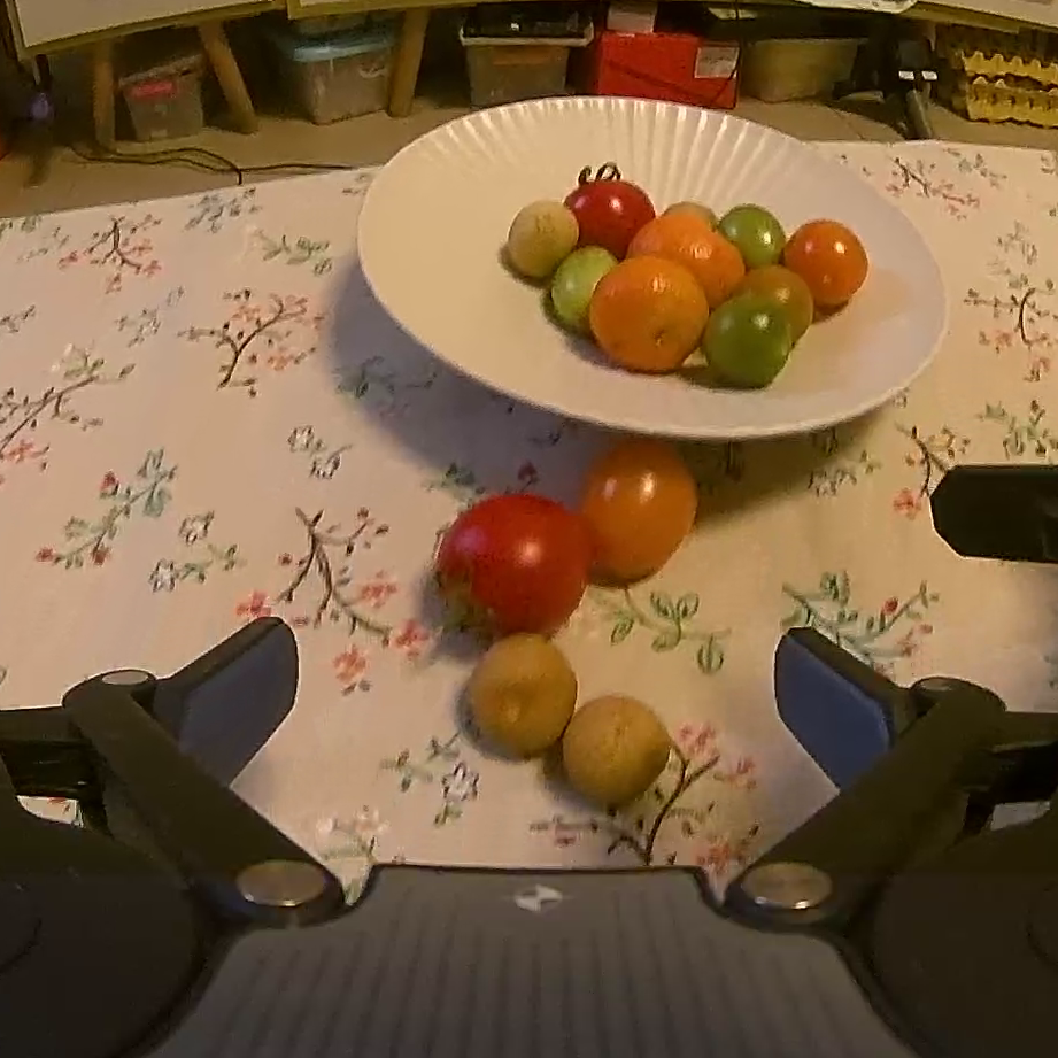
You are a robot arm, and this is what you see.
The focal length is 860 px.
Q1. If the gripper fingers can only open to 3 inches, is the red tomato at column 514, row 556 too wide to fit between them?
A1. No.

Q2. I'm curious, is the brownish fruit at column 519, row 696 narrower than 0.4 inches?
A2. No.

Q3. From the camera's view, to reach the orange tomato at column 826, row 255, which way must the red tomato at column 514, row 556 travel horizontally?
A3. right

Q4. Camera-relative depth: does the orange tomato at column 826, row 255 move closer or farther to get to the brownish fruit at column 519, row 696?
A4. closer

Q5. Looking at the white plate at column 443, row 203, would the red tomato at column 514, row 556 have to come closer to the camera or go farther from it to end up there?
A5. farther

